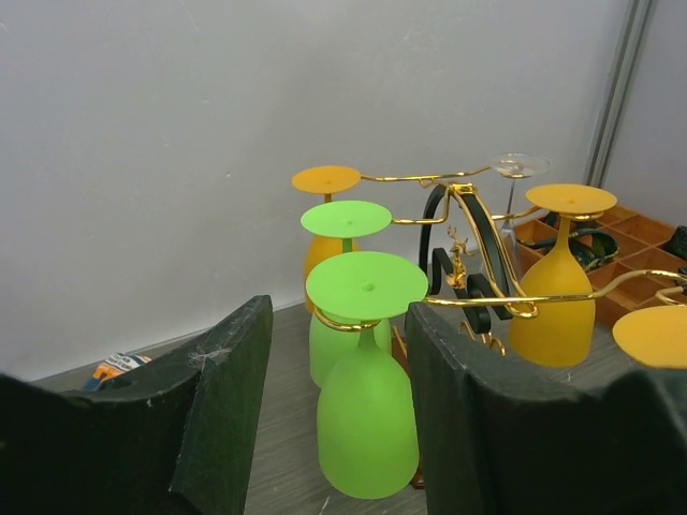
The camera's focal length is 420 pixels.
- Can you tell if the spot at pixel (170, 423) is closer to the camera than the spot at pixel (657, 341)?
1. No 2. Yes
- 2
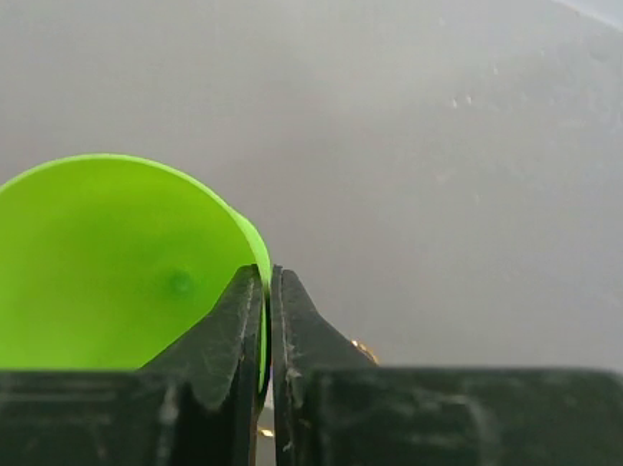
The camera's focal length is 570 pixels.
- Can you tell if the spot at pixel (543, 108) is closer to the camera than the spot at pixel (444, 363)?
1. No 2. Yes
- 2
